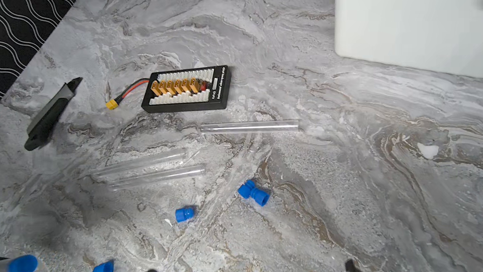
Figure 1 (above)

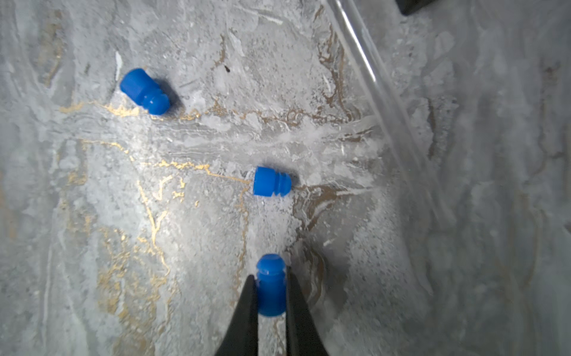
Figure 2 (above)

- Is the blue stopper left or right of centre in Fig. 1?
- left
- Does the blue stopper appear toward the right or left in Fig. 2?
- left
